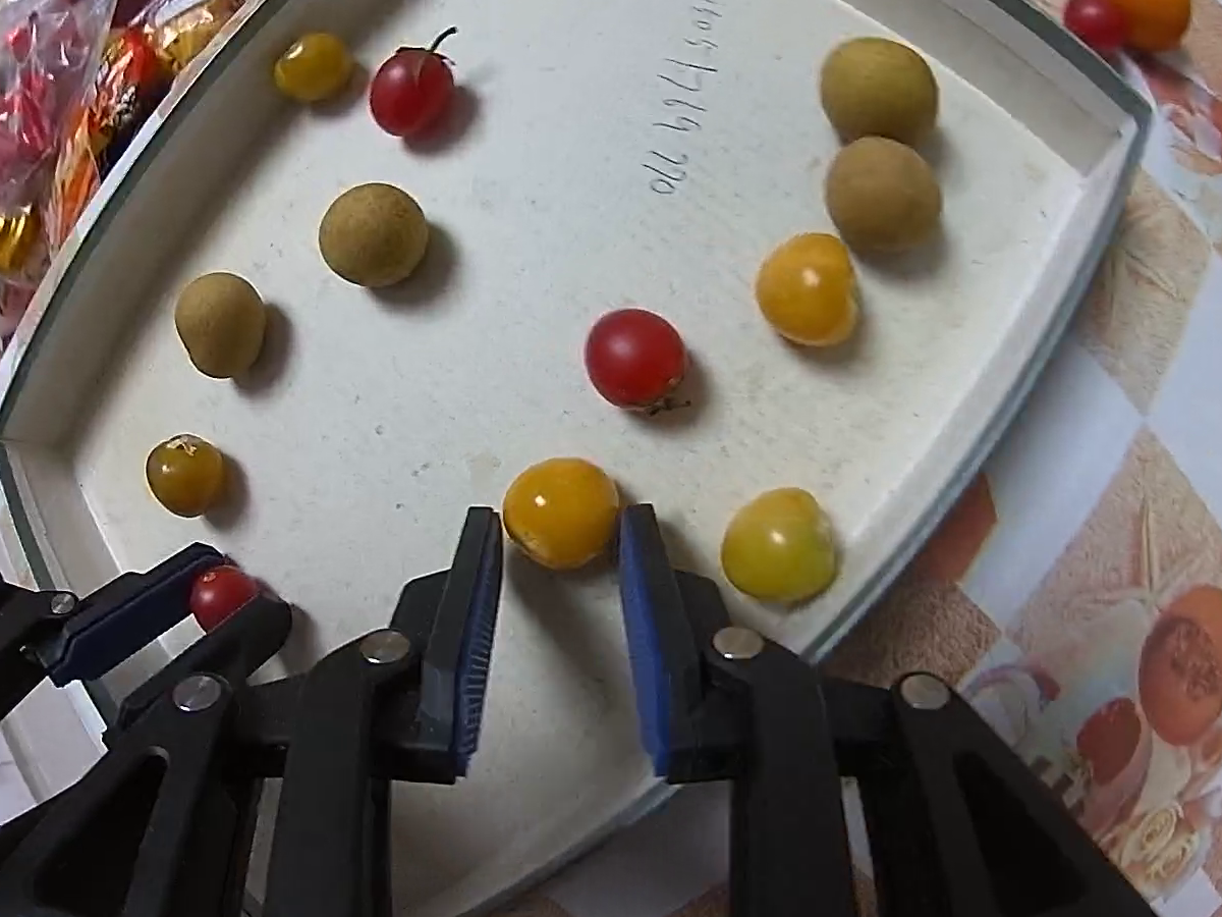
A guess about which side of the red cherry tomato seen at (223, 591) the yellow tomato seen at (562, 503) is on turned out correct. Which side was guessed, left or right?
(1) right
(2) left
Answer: (1) right
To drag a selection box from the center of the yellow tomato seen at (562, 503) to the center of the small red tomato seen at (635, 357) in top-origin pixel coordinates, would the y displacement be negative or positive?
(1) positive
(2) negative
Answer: (2) negative
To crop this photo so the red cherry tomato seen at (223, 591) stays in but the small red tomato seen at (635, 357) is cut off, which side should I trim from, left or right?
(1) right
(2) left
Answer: (1) right
